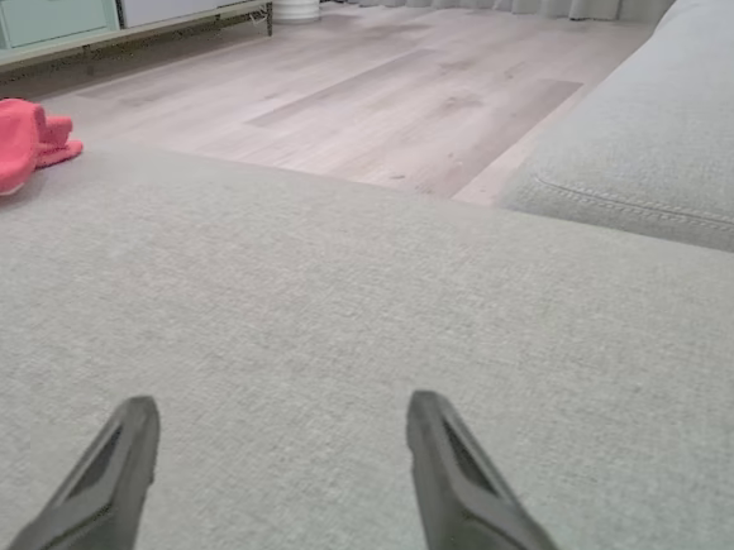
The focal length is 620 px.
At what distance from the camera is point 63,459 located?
0.191m

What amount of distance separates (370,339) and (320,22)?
3442mm

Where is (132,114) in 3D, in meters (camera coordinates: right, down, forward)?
(-0.731, -0.502, 1.948)

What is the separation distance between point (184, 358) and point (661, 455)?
16.8cm

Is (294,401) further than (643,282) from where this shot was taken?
No

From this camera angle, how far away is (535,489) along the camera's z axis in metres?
0.186

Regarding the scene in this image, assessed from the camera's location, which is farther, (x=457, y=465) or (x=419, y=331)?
(x=419, y=331)

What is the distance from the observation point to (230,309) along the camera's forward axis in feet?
0.884

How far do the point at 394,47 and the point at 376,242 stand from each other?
2.699 m

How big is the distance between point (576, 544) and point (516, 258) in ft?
0.575

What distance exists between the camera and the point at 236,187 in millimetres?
409

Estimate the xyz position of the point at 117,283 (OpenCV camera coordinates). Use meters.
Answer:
(-0.119, 0.003, 0.287)

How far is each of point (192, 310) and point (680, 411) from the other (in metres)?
0.188

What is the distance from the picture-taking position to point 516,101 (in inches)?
81.59

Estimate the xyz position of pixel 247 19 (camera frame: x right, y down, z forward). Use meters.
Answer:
(-0.613, -1.281, 3.297)

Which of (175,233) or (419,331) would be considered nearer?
(419,331)

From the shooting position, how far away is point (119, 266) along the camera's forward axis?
304 mm

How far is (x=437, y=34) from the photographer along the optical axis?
3125 mm

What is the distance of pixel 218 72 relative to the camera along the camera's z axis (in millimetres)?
2448

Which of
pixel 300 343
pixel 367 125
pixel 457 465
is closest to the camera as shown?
pixel 457 465

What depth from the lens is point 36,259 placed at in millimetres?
310

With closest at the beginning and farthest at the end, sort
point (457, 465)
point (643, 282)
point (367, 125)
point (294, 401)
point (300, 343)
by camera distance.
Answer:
1. point (457, 465)
2. point (294, 401)
3. point (300, 343)
4. point (643, 282)
5. point (367, 125)

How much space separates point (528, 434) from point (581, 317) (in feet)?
0.262
